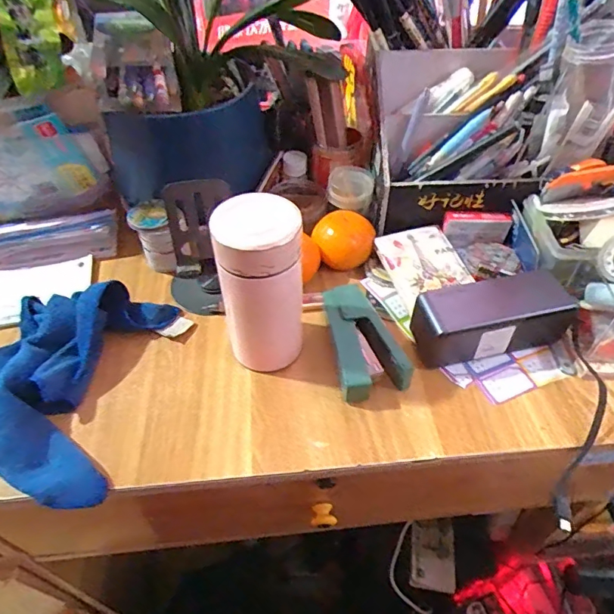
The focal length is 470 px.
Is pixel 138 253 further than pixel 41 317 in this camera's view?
Yes

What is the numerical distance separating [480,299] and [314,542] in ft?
2.29

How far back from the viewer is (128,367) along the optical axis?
41.9 cm

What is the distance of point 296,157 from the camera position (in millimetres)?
560

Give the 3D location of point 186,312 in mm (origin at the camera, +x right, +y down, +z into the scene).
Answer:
(-118, 6, 458)

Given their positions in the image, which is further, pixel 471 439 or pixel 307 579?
pixel 307 579

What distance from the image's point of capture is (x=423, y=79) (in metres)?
0.49

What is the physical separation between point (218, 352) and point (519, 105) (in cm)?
37.5

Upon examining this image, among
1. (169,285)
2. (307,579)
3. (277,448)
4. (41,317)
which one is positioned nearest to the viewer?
(277,448)

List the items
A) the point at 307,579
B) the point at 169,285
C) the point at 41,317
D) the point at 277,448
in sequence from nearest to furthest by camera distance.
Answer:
the point at 277,448 → the point at 41,317 → the point at 169,285 → the point at 307,579

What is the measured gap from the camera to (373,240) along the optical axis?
1.593 feet

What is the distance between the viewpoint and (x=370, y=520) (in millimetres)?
480

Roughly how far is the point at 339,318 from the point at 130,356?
0.632 feet

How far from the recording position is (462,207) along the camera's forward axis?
486 mm

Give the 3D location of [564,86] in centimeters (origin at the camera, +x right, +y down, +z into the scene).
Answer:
(22.7, -19.4, 41.2)

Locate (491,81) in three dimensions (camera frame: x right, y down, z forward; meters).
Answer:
(0.182, -0.222, 0.460)

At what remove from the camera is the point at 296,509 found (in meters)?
0.45

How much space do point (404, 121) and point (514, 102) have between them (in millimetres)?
105

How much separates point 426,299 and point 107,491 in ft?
0.95

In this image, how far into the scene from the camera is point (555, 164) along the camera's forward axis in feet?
1.49

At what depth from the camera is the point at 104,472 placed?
35.7 cm

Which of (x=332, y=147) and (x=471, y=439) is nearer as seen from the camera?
(x=471, y=439)

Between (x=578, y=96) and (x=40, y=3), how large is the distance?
18.68 inches
